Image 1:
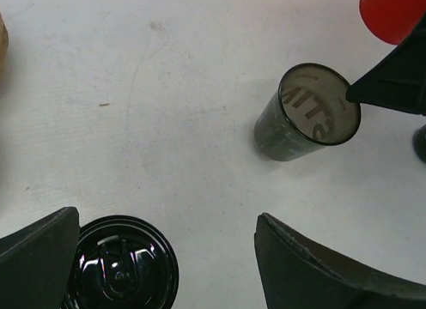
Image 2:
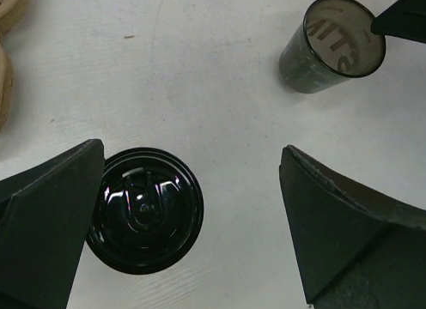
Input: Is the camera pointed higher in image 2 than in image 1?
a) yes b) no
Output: b
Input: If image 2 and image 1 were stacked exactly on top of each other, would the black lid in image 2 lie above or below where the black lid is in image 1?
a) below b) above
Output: b
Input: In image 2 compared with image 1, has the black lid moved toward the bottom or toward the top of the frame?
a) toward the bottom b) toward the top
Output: b
